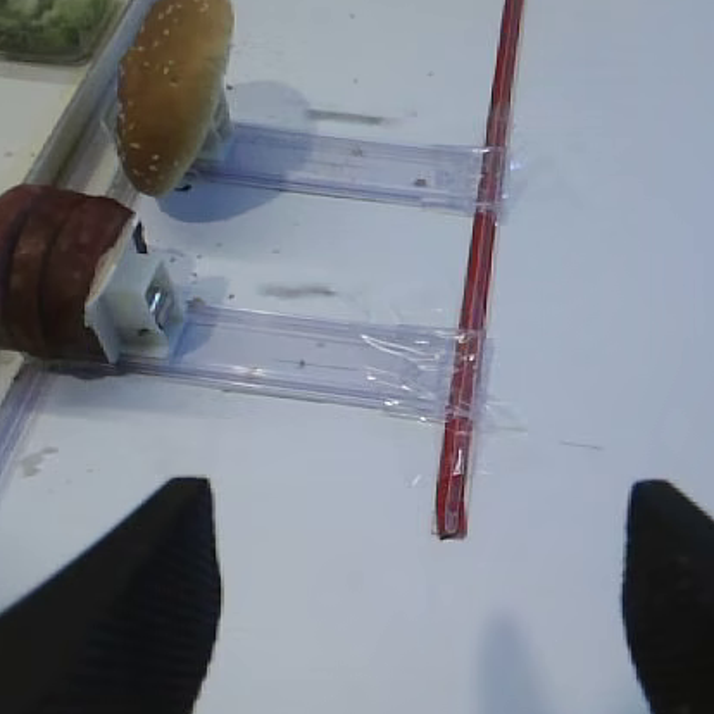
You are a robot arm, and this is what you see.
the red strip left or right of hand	Right.
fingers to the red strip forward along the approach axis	16.8 cm.
